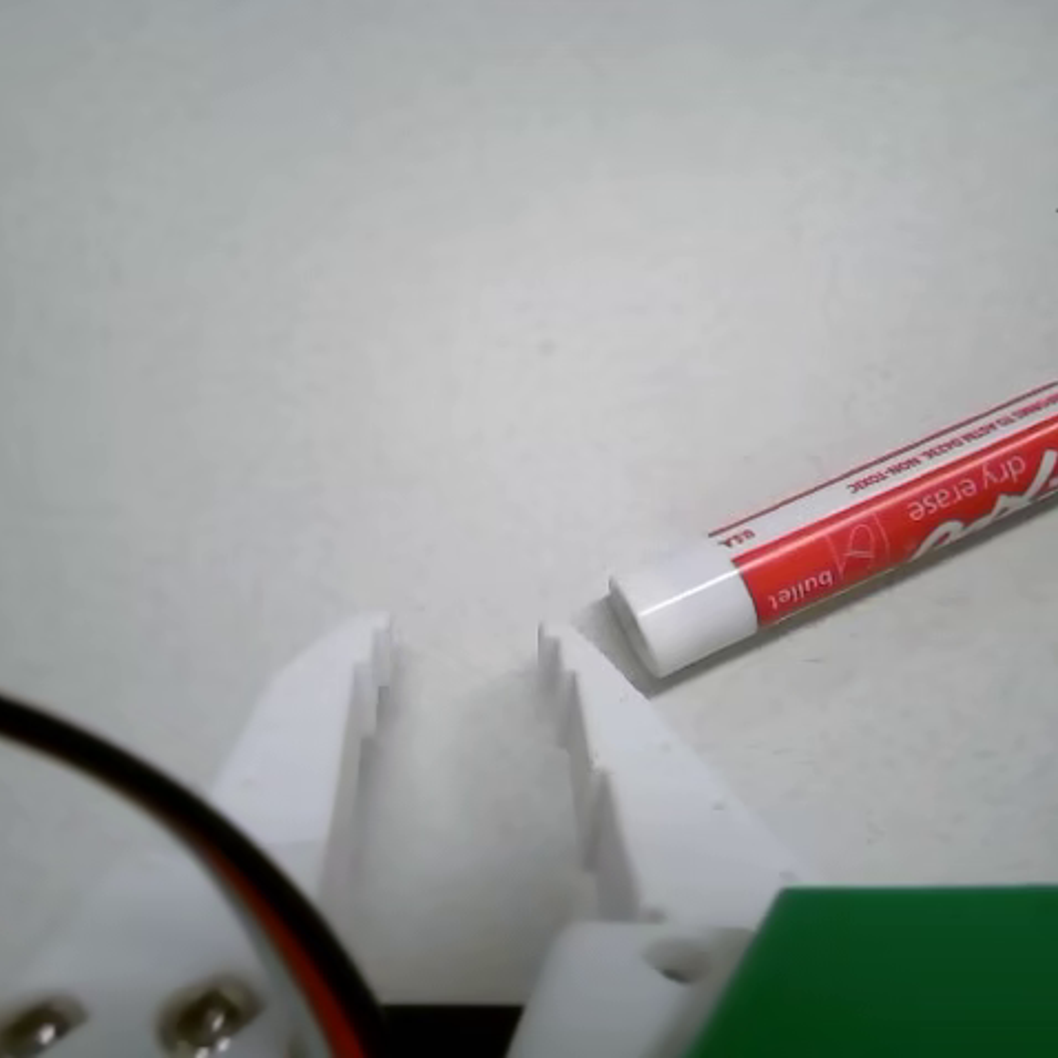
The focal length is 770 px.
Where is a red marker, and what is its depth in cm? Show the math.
Location: (908, 514)
Edge pixels: (903, 447), (948, 546)
Span in pixels = sqrt((948 - 903)^2 + (546 - 447)^2) = 109 px
Physical span: about 1.8 cm
Distance from the camera = focal length * physical span / span in pixels = 770 * 1.8 / 109 = 12.7 cm
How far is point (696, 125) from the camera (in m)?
0.145
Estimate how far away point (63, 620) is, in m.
0.139
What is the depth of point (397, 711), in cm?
13.4
